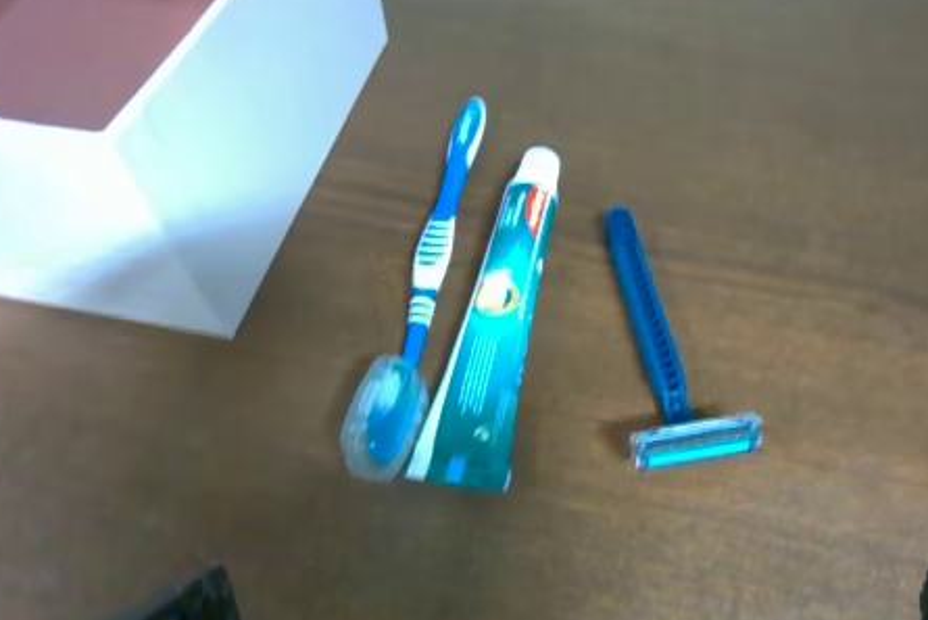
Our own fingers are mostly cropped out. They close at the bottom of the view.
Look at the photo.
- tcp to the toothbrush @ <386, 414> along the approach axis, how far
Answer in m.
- 0.115 meters
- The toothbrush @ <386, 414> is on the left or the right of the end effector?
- left
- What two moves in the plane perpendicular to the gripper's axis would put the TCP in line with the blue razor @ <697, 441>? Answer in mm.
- right 43 millimeters, then down 45 millimeters
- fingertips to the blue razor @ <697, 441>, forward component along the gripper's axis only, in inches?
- 4.6 inches
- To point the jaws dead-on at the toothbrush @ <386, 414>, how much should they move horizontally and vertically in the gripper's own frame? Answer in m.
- left 0.056 meters, then down 0.034 meters
